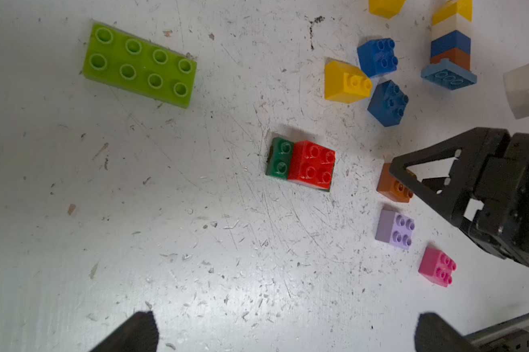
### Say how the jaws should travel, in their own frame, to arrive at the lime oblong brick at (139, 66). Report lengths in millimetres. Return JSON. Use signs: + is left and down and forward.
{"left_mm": 95, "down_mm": -68, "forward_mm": 124}

